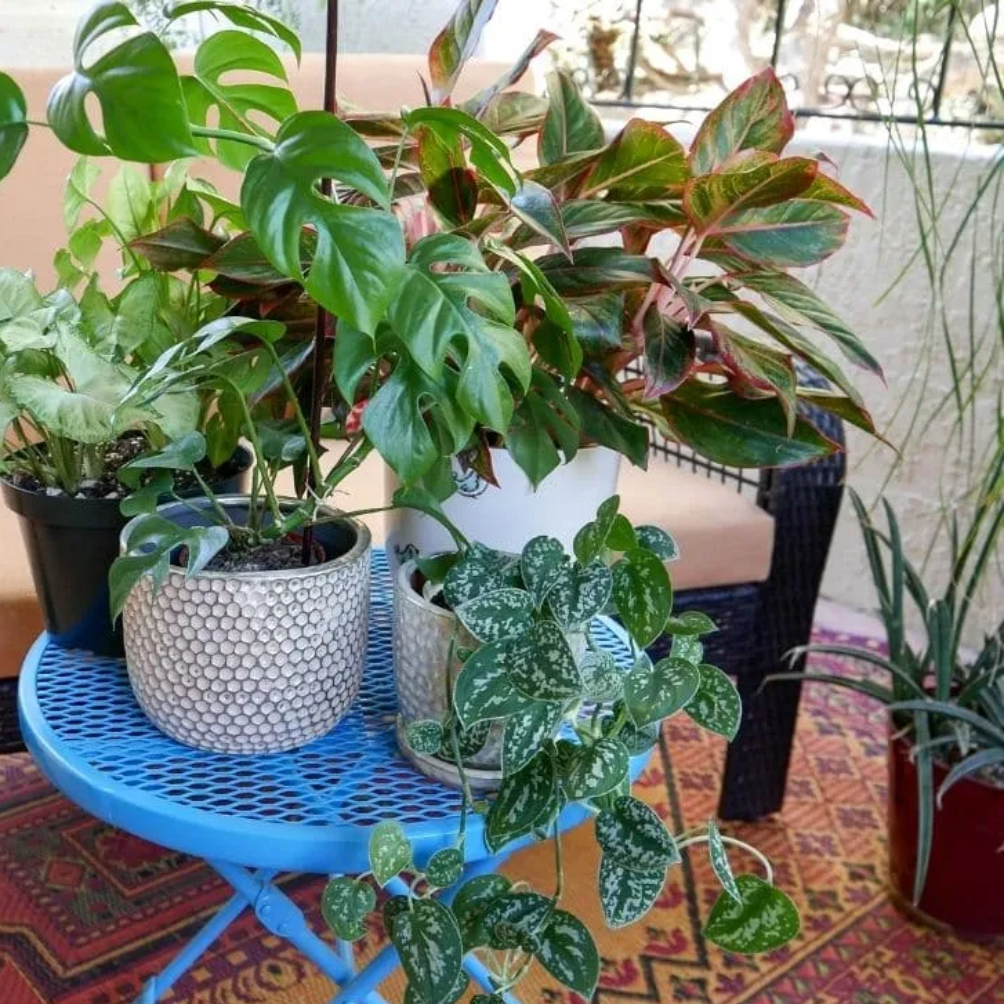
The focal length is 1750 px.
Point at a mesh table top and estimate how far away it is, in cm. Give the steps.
Pixel: (245, 789)
Opposite edges: (29, 745), (637, 772)
Size in the image = sqrt((637 - 29)^2 + (772 - 745)^2) = 609 px
Actual size ≈ 43.0 cm
Distance from the camera = focal length * actual size / size in the image = 1750 * 43.0 / 609 = 123.6 cm
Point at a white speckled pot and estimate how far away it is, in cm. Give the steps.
Pixel: (252, 644)
Opposite edges: (136, 693), (368, 594)
Size in the image = sqrt((368 - 136)^2 + (693 - 594)^2) = 252 px
Actual size ≈ 17.7 cm
Distance from the camera = focal length * actual size / size in the image = 1750 * 17.7 / 252 = 122.9 cm
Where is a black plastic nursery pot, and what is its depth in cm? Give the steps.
Pixel: (84, 555)
Opposite edges: (40, 600), (242, 448)
Size in the image = sqrt((242 - 40)^2 + (600 - 448)^2) = 253 px
Actual size ≈ 19.6 cm
Distance from the camera = focal length * actual size / size in the image = 1750 * 19.6 / 253 = 135.6 cm
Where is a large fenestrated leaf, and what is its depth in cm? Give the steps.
Pixel: (339, 227)
Opposite edges: (283, 122), (374, 326)
Size in the image = sqrt((374 - 283)^2 + (326 - 122)^2) = 223 px
Actual size ≈ 13.0 cm
Distance from the camera = focal length * actual size / size in the image = 1750 * 13.0 / 223 = 102.0 cm
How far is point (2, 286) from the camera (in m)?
1.27
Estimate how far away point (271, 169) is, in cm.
101.8
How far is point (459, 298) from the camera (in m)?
1.08
